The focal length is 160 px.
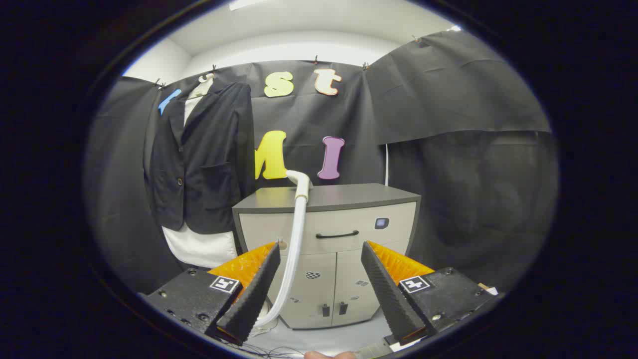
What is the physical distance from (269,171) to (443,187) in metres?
0.943

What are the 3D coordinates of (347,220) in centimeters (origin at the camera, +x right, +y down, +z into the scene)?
(6.1, 11.2, 40.0)

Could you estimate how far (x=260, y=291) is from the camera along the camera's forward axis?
0.239 ft

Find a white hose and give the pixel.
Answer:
(291, 259)

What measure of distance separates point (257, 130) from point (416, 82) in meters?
0.952

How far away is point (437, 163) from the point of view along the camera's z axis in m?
0.625

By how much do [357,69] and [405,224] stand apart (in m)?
1.277

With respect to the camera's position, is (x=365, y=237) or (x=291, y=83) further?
(x=291, y=83)

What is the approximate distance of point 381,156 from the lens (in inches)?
39.53

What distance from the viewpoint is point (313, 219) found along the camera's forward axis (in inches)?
15.25

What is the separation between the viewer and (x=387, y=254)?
0.111 m

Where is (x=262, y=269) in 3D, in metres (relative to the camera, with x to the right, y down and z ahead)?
(-0.042, 0.069, 0.089)

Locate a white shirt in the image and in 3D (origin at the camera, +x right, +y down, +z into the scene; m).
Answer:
[199,247], at (-0.432, 0.259, 0.383)

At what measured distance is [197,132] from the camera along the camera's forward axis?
0.392 meters

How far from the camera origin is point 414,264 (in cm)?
8.7

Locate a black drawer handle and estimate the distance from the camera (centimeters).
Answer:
(337, 234), 40.4 centimeters

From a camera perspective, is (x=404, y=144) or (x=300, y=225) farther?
(x=404, y=144)

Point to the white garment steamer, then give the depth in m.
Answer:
(300, 180), 0.470 m

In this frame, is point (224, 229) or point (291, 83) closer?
point (224, 229)

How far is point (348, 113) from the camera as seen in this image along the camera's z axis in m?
0.976

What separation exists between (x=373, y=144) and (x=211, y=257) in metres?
1.109

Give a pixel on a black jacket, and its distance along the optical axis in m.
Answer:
(202, 154), 0.402 m
